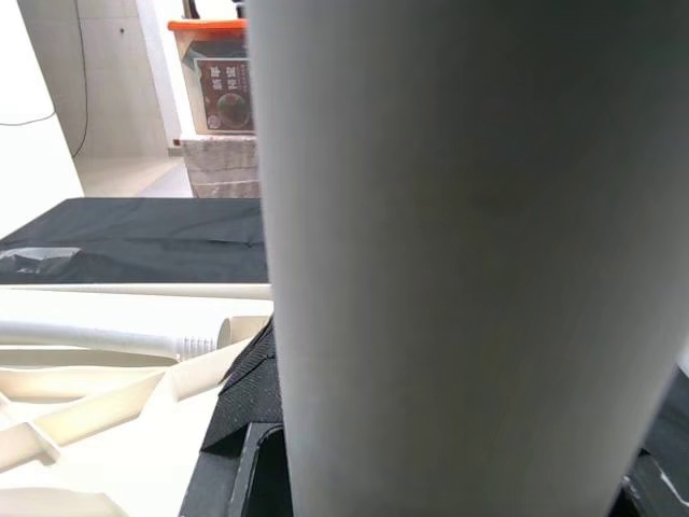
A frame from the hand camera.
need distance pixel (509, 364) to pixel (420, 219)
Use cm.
About 1.9 cm, straight-line.
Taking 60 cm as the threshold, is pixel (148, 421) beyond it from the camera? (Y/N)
N
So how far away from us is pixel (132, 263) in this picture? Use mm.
534 mm.
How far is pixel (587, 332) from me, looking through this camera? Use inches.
1.7 in or so.
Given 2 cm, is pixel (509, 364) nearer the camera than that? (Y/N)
N
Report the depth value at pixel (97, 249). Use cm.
Roughly 57.2 cm.
